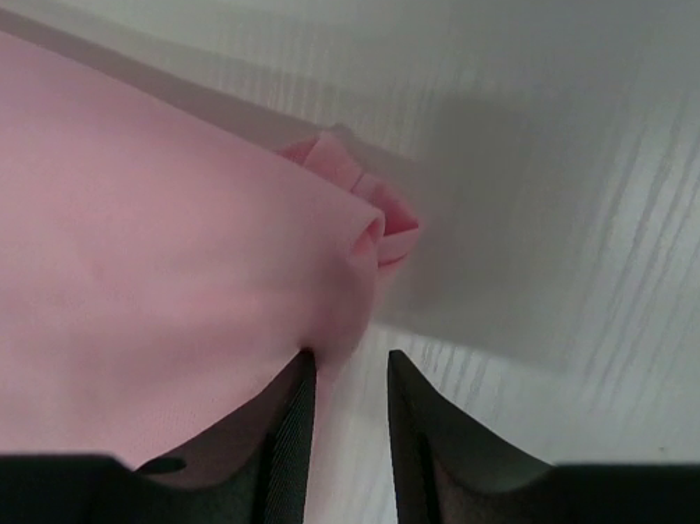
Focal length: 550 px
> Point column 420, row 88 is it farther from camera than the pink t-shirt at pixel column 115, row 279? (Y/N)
N.
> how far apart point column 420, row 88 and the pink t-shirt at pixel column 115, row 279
Approx. 11.1 centimetres.
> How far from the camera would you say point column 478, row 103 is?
Approx. 14.0 centimetres.
